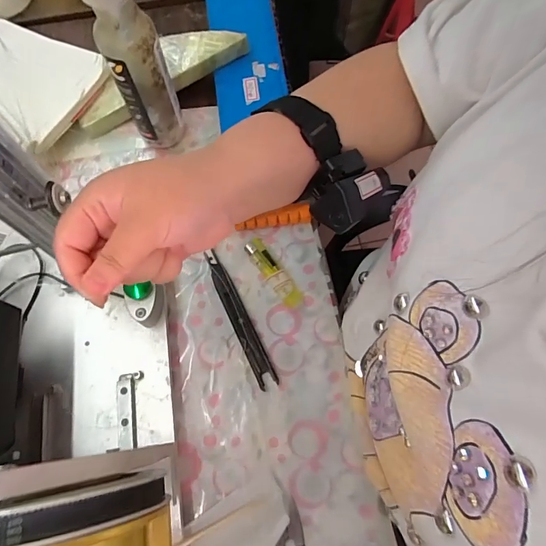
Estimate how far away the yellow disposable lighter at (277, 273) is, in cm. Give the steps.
Edge pixels: (248, 241), (299, 305)
Actual size ≈ 8.1 cm
Apparent size = sqrt((299 - 248)^2 + (305 - 241)^2) = 82 px
Focal length ≈ 400 px
Distance from the camera = focal length * actual size / apparent size = 400 * 8.1 / 82 = 39.5 cm
